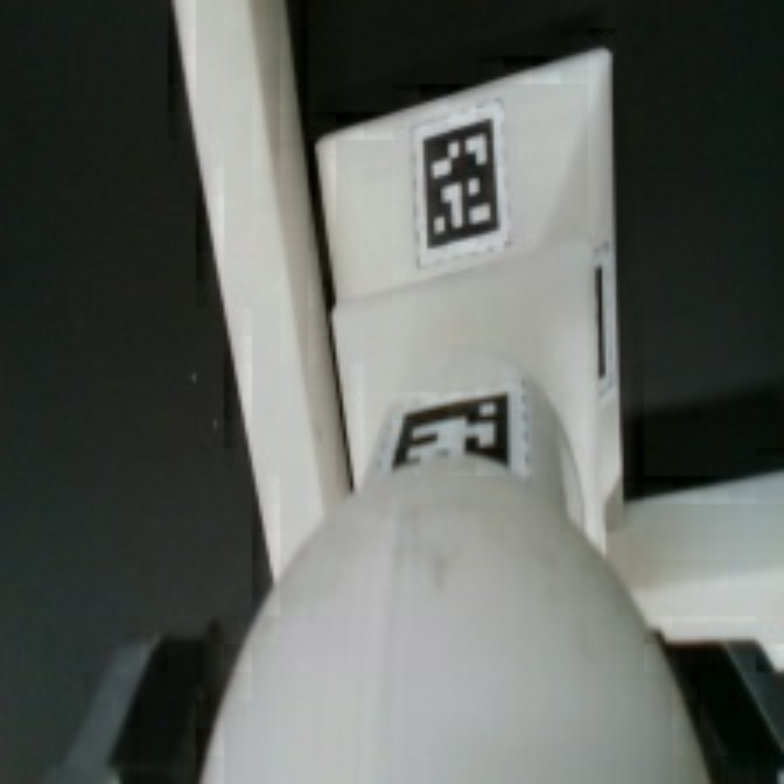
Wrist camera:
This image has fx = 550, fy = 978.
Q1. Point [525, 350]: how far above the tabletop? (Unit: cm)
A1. 6.4

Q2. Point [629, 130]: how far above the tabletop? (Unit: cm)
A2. 0.0

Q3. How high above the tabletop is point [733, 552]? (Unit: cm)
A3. 2.4

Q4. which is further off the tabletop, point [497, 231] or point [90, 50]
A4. point [497, 231]

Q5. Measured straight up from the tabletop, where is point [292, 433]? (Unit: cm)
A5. 2.9

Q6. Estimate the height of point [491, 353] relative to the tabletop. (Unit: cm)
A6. 6.4

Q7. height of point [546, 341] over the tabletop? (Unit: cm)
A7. 6.4

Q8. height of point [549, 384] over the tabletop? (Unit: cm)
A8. 6.4

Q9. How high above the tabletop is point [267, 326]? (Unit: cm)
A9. 2.9

